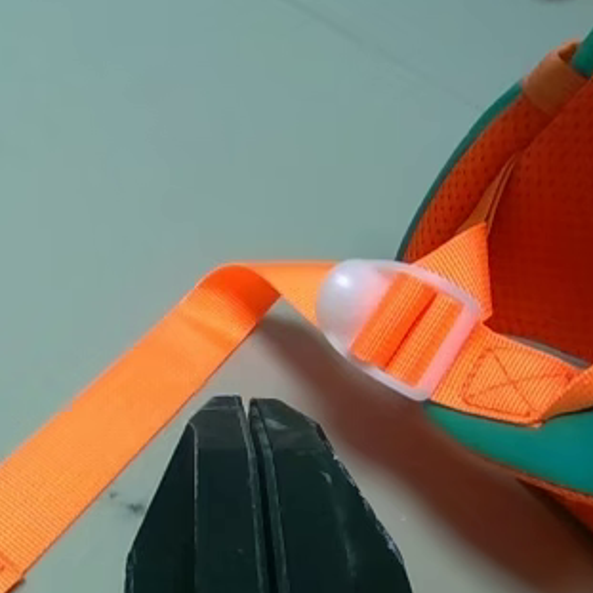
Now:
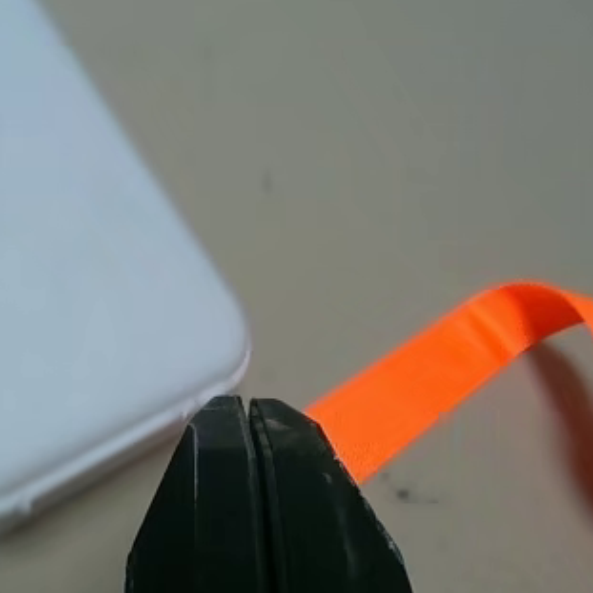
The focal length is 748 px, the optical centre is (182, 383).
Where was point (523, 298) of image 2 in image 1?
[228, 284]
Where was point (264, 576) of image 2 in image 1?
on the gripper
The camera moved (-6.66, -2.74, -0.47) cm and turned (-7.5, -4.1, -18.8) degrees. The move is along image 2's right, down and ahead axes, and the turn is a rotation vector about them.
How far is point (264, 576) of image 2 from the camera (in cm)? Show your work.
Match in image 1: it moves with the camera, so can't triangulate
Depth by eye ≈ 8.1 cm
